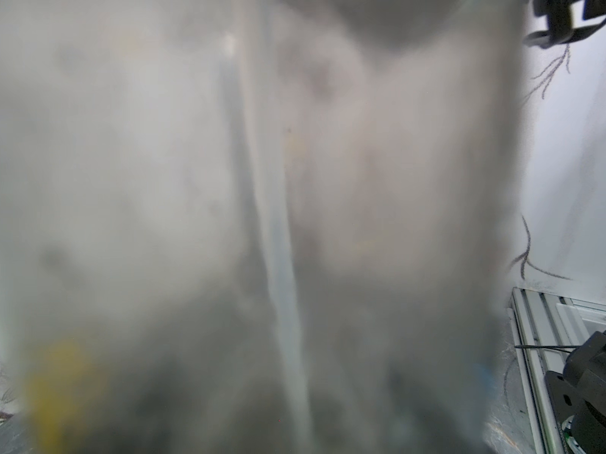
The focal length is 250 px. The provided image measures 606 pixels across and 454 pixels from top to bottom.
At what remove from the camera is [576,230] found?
52.5 centimetres

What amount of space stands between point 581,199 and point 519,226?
9.7cm

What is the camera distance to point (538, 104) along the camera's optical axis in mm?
474

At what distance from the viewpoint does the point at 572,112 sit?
0.463m

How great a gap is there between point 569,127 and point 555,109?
38mm

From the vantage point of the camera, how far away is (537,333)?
0.491 meters

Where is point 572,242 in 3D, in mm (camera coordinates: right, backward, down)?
(524, -534, 29)

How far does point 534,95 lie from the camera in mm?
471

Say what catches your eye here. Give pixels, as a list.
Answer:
- dip tube [281, 275]

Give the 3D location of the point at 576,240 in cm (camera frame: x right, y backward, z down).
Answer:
(52.7, -53.1, 2.5)

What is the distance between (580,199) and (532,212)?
6.7 centimetres

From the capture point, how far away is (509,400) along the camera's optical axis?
0.394 meters

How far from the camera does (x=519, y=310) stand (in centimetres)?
54.2

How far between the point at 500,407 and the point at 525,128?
0.443 meters

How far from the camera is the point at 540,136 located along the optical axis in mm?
489

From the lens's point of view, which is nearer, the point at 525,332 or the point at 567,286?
the point at 525,332
